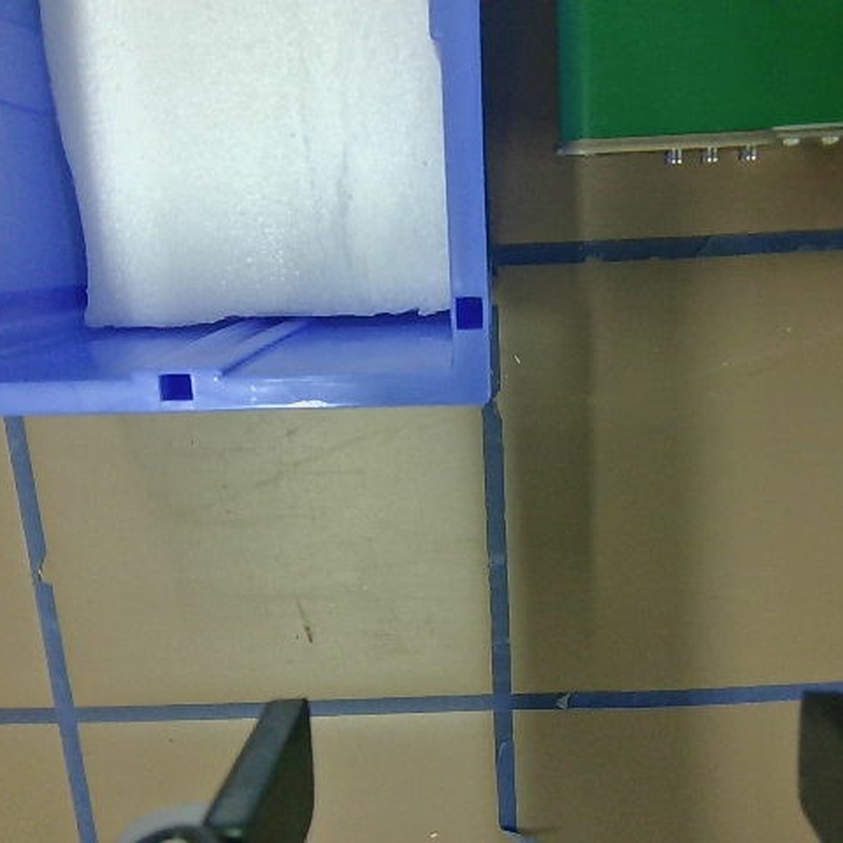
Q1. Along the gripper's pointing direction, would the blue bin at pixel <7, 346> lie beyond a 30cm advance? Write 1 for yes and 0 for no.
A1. 0

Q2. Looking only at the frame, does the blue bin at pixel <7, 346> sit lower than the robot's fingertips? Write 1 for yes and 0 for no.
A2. 0.

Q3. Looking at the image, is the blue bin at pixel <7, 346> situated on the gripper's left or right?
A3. Looks like left.

